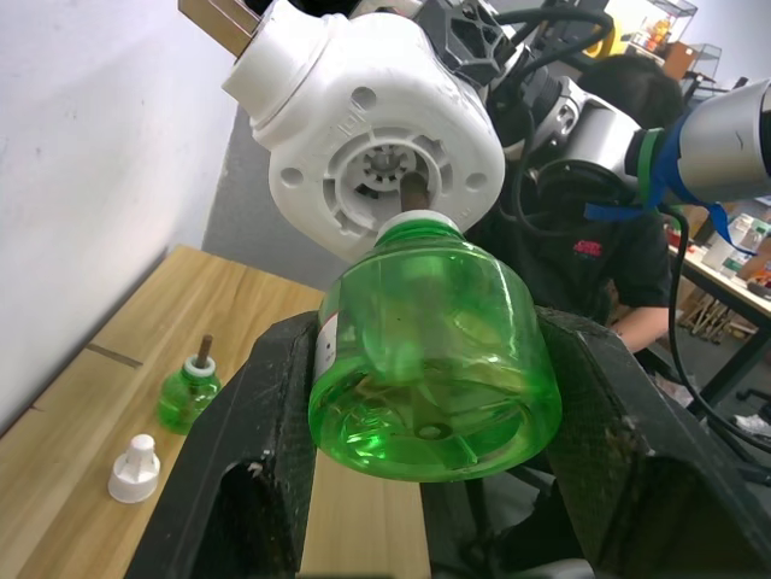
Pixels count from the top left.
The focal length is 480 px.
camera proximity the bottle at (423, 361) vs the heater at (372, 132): The bottle
